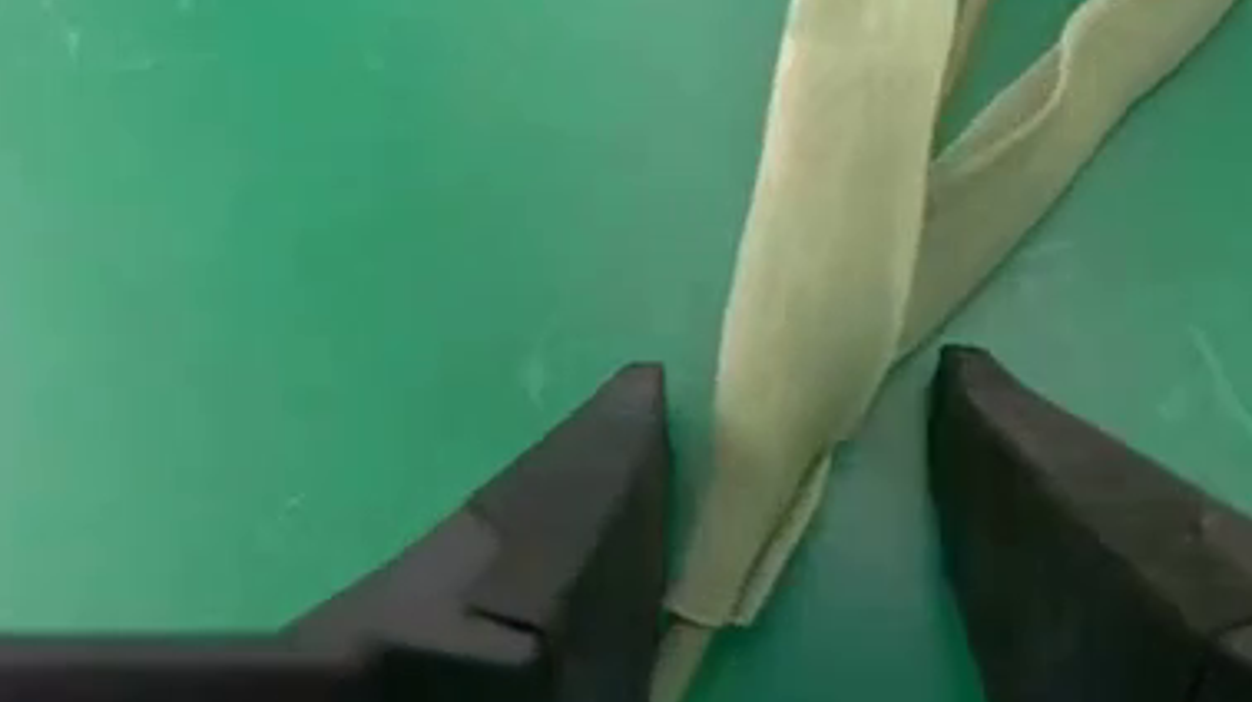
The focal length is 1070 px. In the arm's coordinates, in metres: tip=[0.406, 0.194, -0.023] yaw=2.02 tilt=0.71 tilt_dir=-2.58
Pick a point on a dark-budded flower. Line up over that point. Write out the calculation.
Dark-budded flower: pixel (839, 206)
Where the gripper would land: (808, 426)
Gap right in the picture ≈ 0.004 m
Gap up in the picture ≈ 0.016 m
Picture right, in the arm's axes = (cos(yaw), sin(yaw)) = (cos(2.02), sin(2.02)) = (-0.434, 0.901)
Picture up, in the arm's axes = (-sin(yaw), cos(yaw)) = (-0.901, -0.434)
Move = gap right × picture right + gap up × picture up = 0.004 × (-0.434, 0.901) + 0.016 × (-0.901, -0.434) = (-0.016, -0.003) m
Goal = tip + move = (0.406, 0.194) + (-0.016, -0.003) = (0.390, 0.191) m
Distance to move = √((-0.016)² + (-0.003)²) = 0.016 m
Lined up before moving (within 0.02 m)? 0.016 < 0.02, so yes
